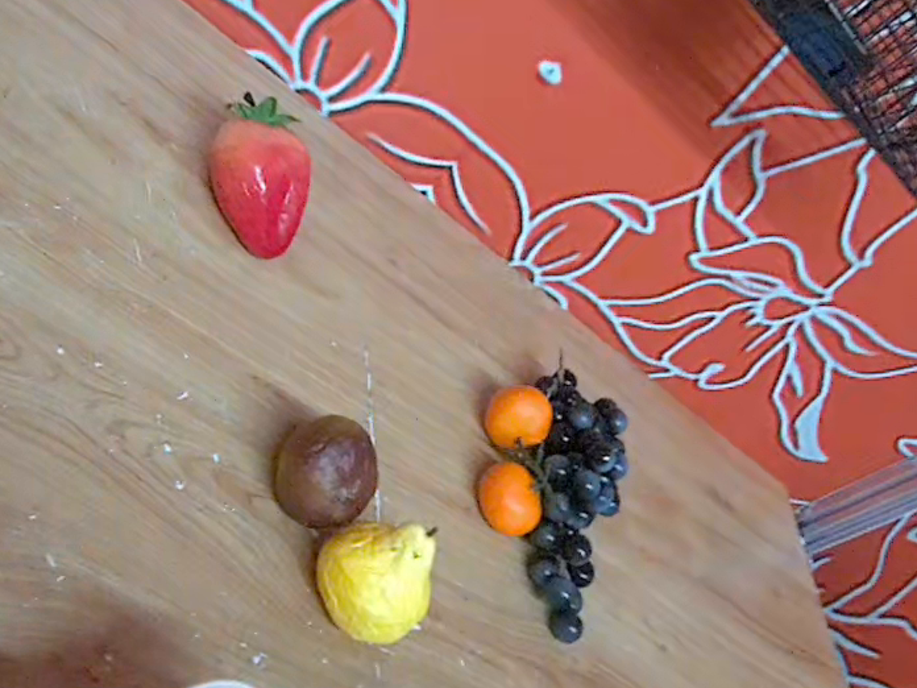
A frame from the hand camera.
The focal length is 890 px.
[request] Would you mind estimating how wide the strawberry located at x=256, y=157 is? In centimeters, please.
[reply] approx. 5.8 cm
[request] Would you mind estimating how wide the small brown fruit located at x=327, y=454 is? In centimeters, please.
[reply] approx. 5.1 cm
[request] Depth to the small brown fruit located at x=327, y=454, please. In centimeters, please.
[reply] approx. 42.2 cm
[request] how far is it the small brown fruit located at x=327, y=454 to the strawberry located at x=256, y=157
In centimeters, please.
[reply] approx. 17.4 cm
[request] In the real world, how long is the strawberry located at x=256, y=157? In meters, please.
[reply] approx. 0.084 m
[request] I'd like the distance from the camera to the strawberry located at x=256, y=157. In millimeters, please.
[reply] approx. 501 mm
